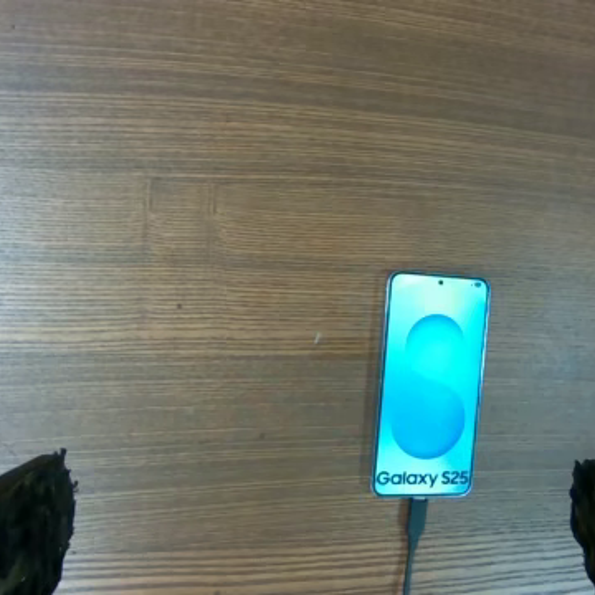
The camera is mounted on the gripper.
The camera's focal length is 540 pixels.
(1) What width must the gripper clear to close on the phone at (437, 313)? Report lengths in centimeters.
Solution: I'd put it at 6.8 cm.
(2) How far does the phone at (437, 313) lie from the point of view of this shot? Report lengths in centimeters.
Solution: That's 34.7 cm.
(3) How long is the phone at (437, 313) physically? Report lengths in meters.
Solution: Roughly 0.145 m at its longest.
